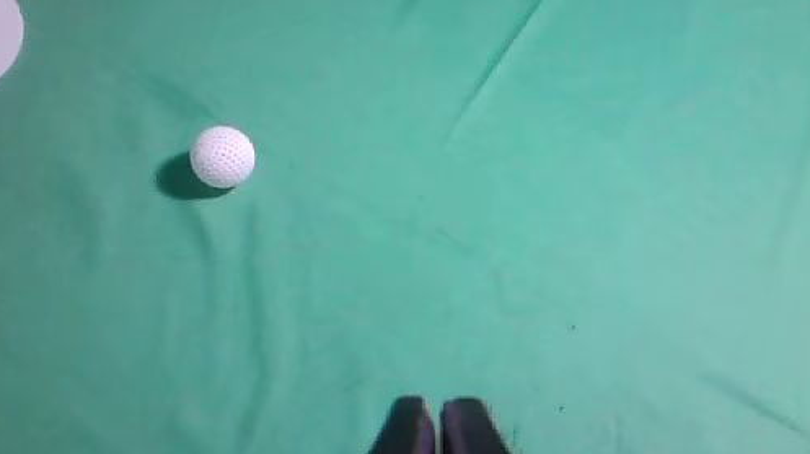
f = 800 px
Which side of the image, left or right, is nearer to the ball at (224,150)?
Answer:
Left.
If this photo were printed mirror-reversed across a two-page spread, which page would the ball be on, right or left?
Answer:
Right.
